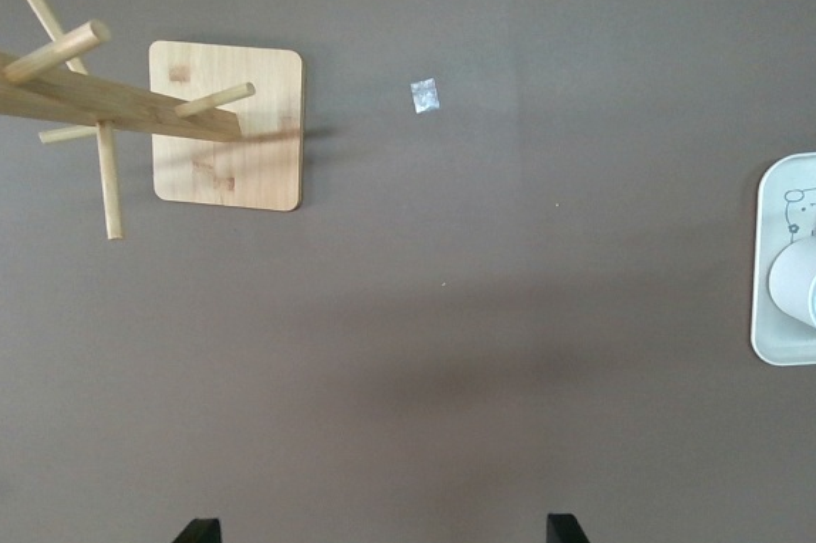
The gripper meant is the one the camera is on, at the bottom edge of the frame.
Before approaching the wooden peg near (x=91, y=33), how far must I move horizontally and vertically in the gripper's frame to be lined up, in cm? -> 14.0 to the left, then 18.5 up
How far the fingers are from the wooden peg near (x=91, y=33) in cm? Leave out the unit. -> 25.2
